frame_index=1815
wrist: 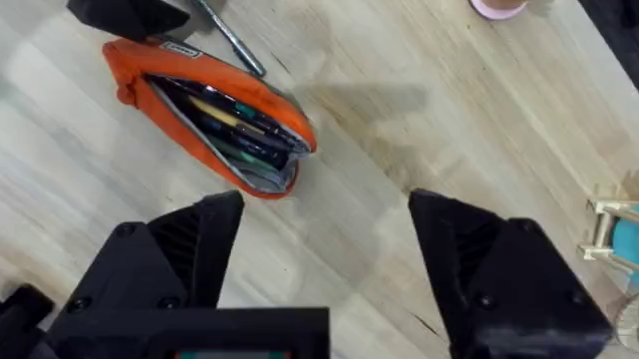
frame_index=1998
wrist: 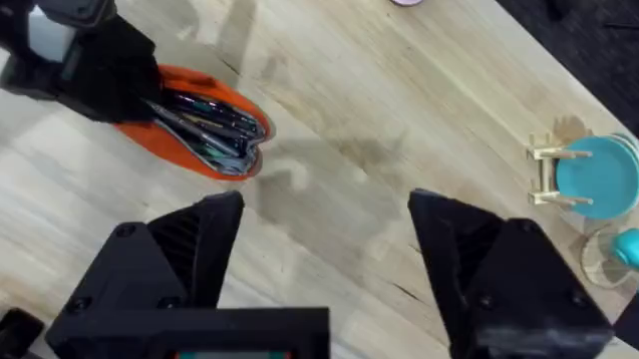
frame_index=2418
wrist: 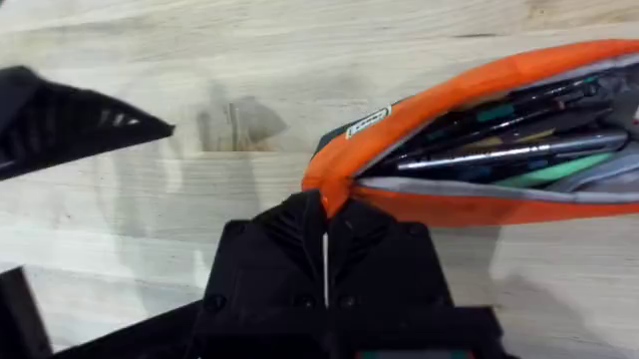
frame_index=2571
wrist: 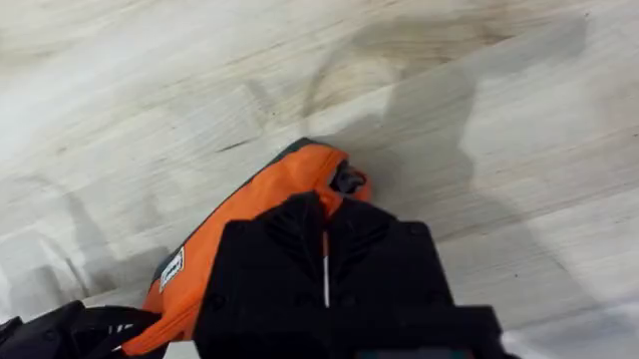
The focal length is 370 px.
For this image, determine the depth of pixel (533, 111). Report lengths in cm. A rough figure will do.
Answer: 27cm
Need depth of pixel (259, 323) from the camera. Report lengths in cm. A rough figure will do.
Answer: 10cm
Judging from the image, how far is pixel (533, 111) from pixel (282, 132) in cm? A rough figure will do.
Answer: 20cm
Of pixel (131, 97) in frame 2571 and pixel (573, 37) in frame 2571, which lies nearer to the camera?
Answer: pixel (573, 37) in frame 2571
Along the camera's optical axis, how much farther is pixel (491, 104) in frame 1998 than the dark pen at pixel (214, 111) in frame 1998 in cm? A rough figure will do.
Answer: 9cm
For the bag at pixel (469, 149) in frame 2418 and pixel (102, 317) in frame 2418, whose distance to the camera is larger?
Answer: pixel (102, 317) in frame 2418
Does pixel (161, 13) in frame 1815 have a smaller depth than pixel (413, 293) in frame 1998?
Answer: yep
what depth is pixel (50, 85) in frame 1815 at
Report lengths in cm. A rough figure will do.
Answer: 41cm
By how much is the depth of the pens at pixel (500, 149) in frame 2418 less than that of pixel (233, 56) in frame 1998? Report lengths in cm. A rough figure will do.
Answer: 24cm
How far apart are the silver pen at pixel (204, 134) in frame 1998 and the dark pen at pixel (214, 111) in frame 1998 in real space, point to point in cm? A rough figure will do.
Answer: 3cm
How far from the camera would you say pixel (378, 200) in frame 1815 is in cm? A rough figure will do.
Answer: 47cm
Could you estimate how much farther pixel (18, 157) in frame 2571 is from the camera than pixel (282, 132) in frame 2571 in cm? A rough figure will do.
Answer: 5cm
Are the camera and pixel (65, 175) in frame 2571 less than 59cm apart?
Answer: yep
